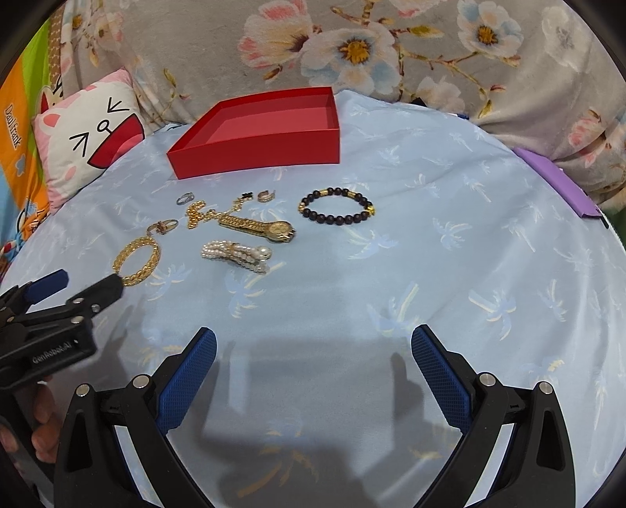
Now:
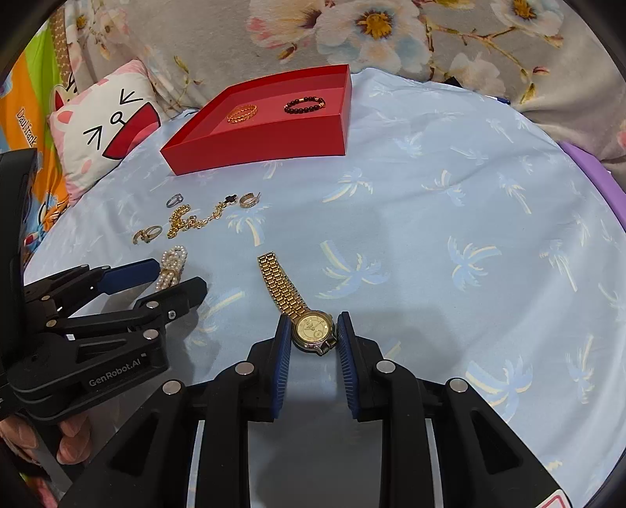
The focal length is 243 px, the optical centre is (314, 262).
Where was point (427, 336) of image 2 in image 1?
[434, 279]
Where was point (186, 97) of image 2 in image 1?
[170, 111]
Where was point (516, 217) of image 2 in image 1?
[479, 204]
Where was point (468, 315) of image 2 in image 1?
[458, 265]
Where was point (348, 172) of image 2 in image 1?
[345, 175]
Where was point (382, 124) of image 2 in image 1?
[364, 139]
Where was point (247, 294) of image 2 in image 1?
[287, 263]
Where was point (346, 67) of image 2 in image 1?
[330, 88]
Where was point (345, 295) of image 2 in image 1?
[369, 256]
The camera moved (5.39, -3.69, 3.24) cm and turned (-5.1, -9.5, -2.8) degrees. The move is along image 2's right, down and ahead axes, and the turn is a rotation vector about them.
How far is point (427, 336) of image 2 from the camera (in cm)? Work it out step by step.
Same point in image 1: (434, 279)
Lens distortion: too large to triangulate
Estimated depth ≈ 11.7 cm
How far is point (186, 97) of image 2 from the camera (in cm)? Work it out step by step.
Same point in image 1: (170, 111)
Lens distortion: too large to triangulate
Estimated depth ≈ 50.1 cm
